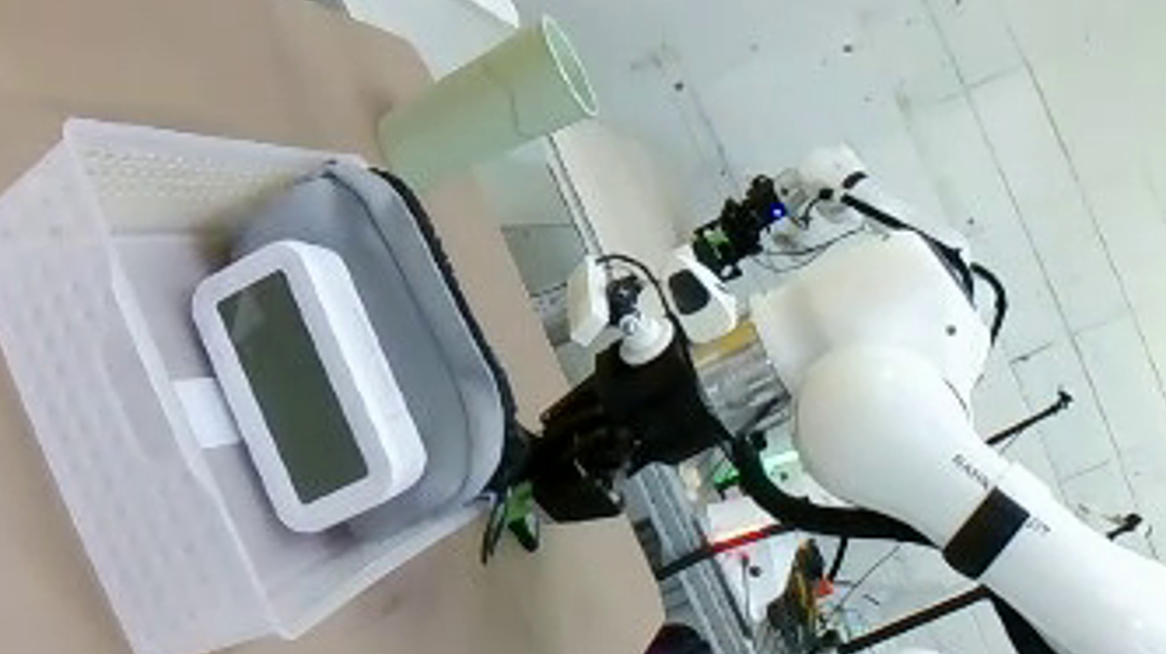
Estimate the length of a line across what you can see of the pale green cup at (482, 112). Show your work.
True span ≈ 7.7 cm
Edges: (460, 67), (503, 155)
Span in pixels = sqrt((503 - 460)^2 + (155 - 67)^2) = 98 px
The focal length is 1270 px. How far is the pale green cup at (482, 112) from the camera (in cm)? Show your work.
Distance from the camera = focal length * true span / span in pixels = 1270 * 7.7 / 98 = 99.8 cm
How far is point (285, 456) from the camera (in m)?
0.61
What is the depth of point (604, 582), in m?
1.05
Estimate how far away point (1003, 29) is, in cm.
324.1
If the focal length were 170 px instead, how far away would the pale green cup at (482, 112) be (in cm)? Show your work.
Distance from the camera = focal length * true span / span in pixels = 170 * 7.7 / 98 = 13.4 cm
